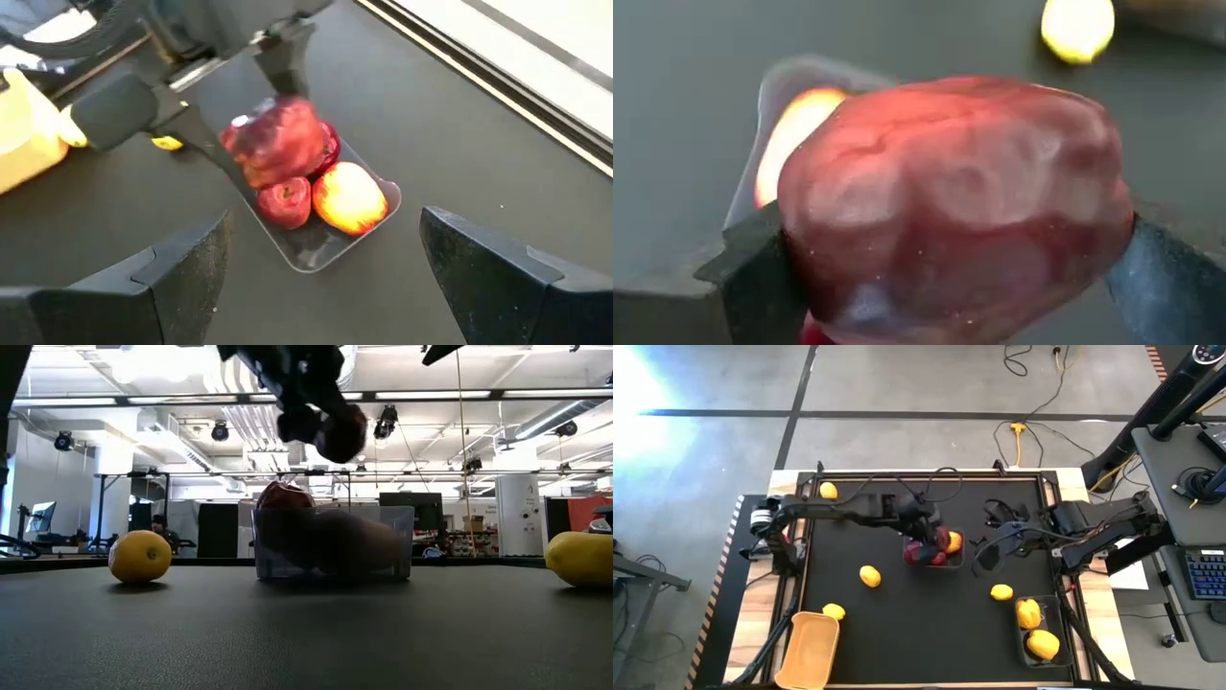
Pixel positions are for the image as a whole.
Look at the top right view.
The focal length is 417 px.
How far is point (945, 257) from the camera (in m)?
0.068
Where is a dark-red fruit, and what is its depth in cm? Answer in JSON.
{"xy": [948, 212], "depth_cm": 6.6}
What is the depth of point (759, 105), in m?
0.295
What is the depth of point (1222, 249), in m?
0.068
